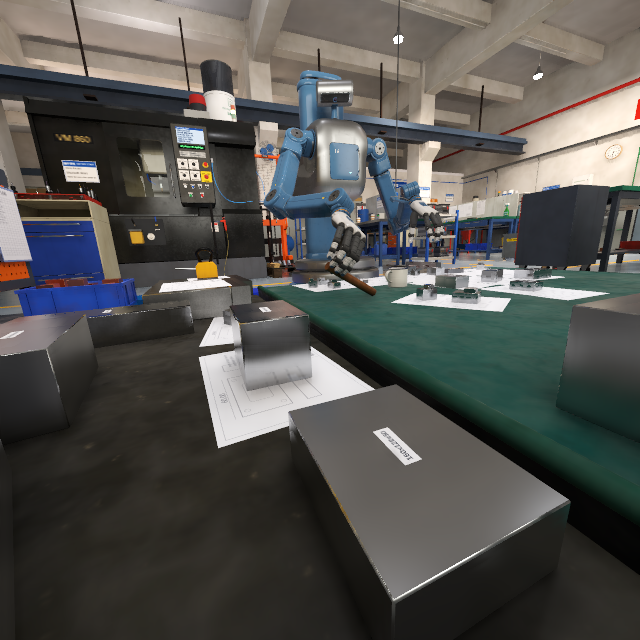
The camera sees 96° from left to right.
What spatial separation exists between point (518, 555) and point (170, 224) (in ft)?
13.247

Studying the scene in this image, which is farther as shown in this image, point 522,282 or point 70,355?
point 522,282

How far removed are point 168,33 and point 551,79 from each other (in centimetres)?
924.0

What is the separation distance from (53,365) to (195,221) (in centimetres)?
369.6

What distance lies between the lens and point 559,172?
765.2 cm

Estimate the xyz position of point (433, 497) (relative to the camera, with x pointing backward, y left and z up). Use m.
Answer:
(-0.166, -0.066, -0.103)

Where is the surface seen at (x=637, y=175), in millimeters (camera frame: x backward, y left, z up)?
(-6324, -7019, 3195)

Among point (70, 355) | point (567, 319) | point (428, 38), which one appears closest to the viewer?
point (70, 355)

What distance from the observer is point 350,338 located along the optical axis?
20.95 inches

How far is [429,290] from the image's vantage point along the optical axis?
0.898 metres

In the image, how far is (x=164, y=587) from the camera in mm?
172

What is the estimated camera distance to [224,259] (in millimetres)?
3767

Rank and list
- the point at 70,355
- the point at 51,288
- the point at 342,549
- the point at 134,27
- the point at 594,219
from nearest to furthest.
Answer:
the point at 342,549, the point at 70,355, the point at 51,288, the point at 594,219, the point at 134,27

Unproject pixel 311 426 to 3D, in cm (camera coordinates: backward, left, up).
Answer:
(-23.8, 0.7, -8.9)

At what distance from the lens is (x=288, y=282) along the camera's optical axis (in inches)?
134.11

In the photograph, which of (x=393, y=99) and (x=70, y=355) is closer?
(x=70, y=355)

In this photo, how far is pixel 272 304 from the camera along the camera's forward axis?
0.511 m

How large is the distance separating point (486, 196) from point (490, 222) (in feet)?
16.382

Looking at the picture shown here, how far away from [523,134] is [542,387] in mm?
11240

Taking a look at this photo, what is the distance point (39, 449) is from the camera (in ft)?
0.993

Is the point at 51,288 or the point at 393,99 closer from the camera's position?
the point at 51,288

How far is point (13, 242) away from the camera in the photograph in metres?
1.248

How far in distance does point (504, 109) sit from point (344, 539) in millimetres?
12180
